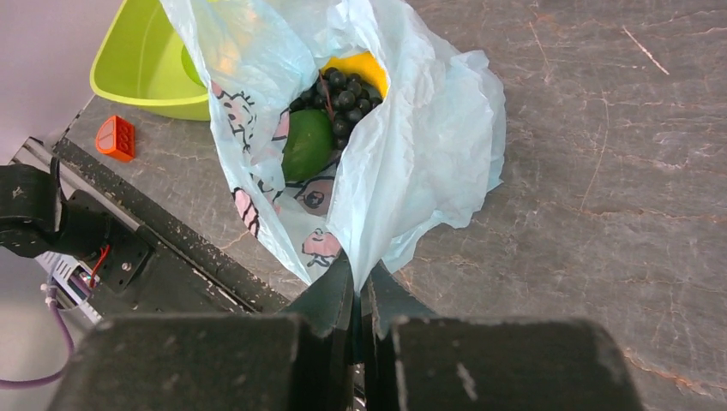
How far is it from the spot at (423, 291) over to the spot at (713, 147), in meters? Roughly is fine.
0.28 m
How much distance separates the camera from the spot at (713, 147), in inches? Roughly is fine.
12 in
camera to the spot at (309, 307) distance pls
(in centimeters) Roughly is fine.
8 cm
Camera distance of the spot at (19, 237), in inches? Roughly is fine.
15 in
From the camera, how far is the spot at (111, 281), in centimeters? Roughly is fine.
47 cm
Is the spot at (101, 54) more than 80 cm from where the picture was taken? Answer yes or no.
no
